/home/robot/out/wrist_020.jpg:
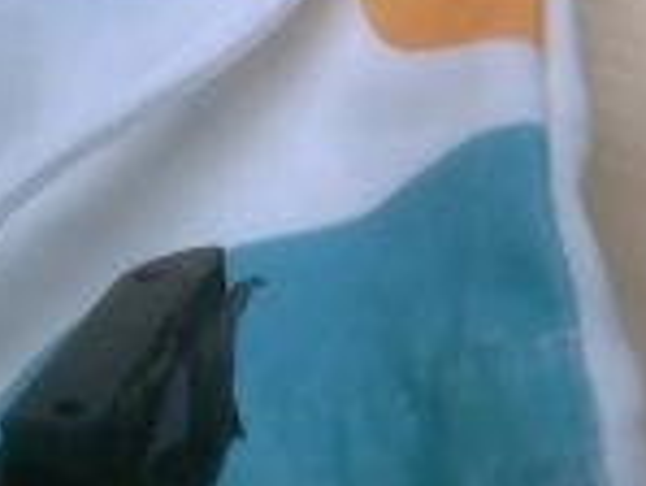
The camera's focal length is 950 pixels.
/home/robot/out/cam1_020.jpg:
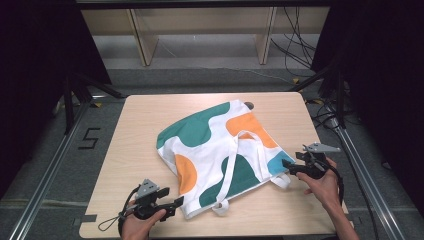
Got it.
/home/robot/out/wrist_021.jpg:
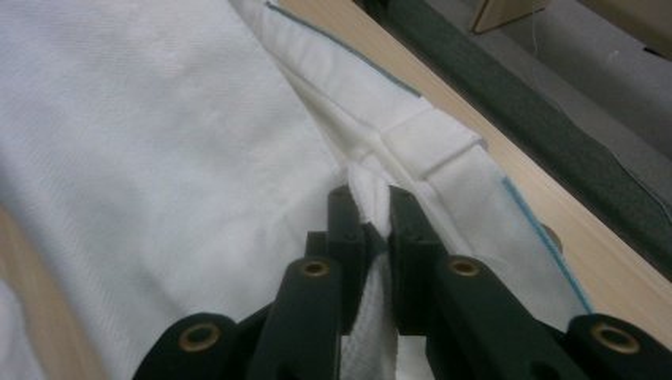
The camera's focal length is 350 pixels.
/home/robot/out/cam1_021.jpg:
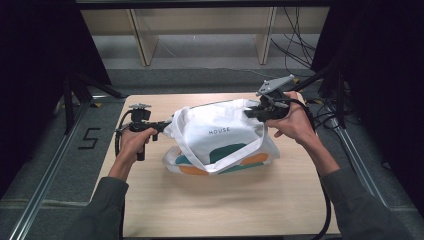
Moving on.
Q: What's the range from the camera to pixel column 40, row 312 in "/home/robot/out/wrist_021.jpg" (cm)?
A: ~28.0 centimetres.
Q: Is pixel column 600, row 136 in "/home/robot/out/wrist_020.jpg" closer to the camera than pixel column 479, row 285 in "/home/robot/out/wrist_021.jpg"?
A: Nope.
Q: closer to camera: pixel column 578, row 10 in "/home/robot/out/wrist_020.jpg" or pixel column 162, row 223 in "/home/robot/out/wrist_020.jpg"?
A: Pixel column 162, row 223 in "/home/robot/out/wrist_020.jpg".
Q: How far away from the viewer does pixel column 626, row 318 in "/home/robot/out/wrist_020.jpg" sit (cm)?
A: ~16.6 centimetres.
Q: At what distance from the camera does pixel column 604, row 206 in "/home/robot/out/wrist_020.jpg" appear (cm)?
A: ~17.9 centimetres.
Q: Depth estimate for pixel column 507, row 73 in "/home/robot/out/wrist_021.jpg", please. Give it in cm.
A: ~151.8 centimetres.
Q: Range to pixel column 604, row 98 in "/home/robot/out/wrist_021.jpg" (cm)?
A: ~151.4 centimetres.
